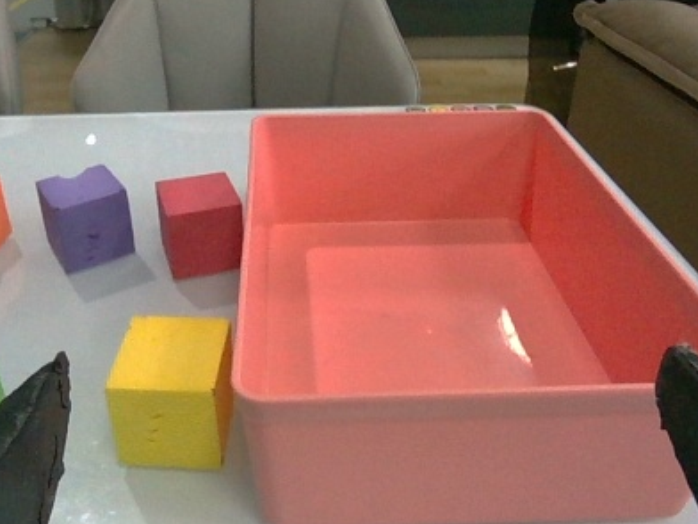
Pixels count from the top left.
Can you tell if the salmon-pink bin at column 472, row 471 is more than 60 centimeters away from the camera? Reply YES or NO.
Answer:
NO
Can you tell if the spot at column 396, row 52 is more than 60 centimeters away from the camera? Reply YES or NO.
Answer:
YES
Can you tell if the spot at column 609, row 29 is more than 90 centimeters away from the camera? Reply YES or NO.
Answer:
YES
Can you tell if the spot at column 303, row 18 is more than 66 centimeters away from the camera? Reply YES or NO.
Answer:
YES
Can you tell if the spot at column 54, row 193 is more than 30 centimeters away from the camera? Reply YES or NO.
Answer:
YES
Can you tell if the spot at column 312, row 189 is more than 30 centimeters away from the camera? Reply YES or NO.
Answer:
YES
